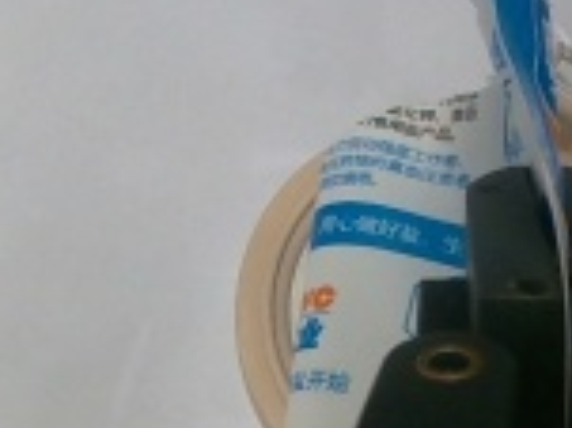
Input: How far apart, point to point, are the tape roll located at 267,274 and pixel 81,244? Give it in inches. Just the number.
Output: 4.4
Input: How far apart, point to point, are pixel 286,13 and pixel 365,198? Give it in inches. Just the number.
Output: 6.4
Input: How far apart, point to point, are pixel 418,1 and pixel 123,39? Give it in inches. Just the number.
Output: 3.8
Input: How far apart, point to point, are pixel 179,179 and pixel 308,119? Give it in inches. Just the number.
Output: 1.7
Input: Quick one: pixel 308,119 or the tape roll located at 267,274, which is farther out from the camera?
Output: pixel 308,119
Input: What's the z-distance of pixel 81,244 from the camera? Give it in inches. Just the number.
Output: 10.1
